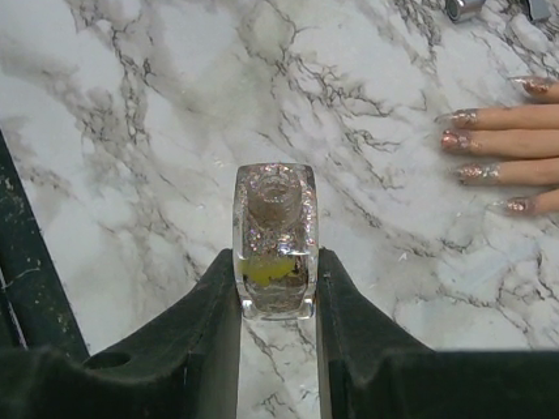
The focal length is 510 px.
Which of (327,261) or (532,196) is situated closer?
(327,261)

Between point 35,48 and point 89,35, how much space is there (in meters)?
0.037

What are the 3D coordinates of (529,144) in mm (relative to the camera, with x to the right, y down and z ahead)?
(152, -40, 303)

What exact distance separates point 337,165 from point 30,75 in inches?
8.53

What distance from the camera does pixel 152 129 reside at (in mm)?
331

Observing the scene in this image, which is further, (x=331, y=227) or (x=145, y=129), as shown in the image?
(x=145, y=129)

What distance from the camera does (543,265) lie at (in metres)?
0.291

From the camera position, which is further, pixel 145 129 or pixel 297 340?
pixel 145 129

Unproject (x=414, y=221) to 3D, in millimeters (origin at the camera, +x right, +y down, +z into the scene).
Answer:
(81, 7, 303)

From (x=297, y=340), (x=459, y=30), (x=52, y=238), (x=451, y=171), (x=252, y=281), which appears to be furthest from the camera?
(x=459, y=30)

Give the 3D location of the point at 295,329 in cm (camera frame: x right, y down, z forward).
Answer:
(0.9, 6.4, 27.4)

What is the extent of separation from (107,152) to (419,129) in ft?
0.658

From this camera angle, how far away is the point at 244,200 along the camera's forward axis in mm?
124

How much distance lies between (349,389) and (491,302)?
243 millimetres

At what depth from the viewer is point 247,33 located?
370 millimetres

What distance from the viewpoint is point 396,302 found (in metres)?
0.281

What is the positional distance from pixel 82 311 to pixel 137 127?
0.395 ft

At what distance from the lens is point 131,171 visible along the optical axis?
31.7cm

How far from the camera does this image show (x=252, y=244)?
0.394 feet

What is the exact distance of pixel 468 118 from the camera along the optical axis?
318mm

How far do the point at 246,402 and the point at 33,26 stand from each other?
11.83 inches

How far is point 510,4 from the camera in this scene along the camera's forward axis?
0.389m

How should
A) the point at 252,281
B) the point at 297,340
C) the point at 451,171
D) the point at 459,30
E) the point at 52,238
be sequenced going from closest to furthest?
the point at 252,281 < the point at 297,340 < the point at 52,238 < the point at 451,171 < the point at 459,30
